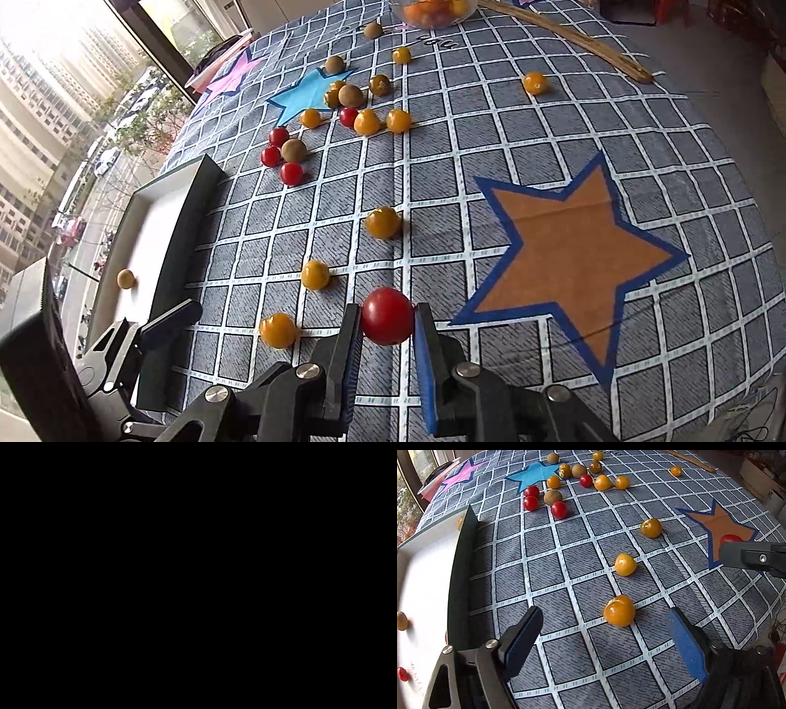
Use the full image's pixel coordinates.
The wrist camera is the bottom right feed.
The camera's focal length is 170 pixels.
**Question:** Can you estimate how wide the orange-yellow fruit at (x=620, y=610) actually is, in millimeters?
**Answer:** 24 millimeters.

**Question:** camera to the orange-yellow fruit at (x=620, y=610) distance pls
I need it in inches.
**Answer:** 4.8 inches.

